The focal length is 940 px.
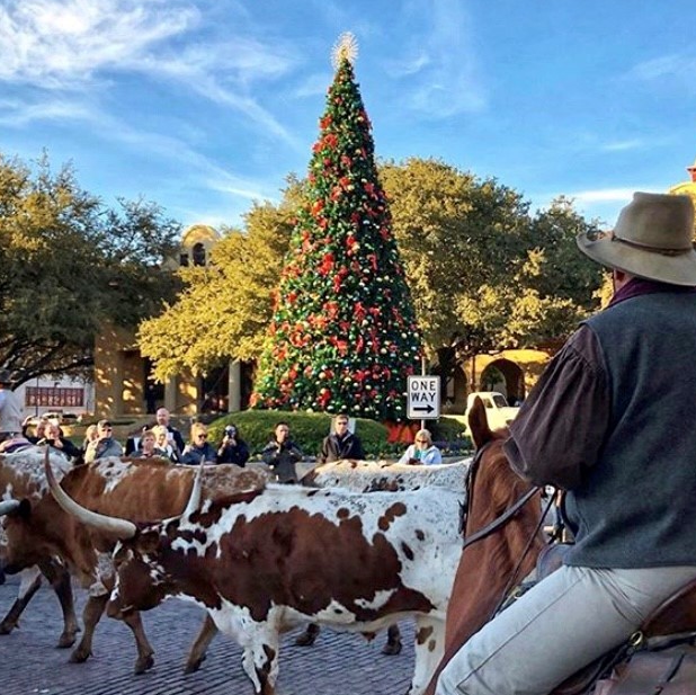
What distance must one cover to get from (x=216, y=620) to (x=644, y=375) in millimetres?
4725

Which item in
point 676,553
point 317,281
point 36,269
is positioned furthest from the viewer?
point 36,269

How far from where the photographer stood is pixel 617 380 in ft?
7.84

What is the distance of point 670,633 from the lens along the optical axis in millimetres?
2364

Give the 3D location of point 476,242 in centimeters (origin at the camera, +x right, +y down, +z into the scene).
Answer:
(524, -425, 3827)

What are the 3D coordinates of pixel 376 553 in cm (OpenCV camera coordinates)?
(19, 134, 607)

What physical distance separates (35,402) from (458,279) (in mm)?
33219

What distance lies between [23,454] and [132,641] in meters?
2.28

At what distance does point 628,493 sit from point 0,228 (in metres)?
34.8

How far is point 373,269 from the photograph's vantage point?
80.5 feet

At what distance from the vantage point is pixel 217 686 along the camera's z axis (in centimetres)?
713

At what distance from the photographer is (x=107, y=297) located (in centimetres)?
3643

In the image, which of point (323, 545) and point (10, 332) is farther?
point (10, 332)

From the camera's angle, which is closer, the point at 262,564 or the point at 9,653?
the point at 262,564

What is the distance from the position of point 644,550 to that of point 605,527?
11 cm

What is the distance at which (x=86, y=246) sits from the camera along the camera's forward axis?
36189 millimetres

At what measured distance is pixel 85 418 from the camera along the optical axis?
41996mm

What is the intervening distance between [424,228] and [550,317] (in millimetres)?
6101

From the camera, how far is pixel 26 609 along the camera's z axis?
9.86 m

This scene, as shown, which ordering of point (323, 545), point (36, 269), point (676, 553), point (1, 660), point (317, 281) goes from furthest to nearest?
point (36, 269), point (317, 281), point (1, 660), point (323, 545), point (676, 553)

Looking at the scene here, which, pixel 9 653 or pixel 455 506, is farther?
pixel 9 653

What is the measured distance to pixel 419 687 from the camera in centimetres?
587

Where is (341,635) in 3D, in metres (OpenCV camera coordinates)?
(-0.06, 2.75, 8.89)
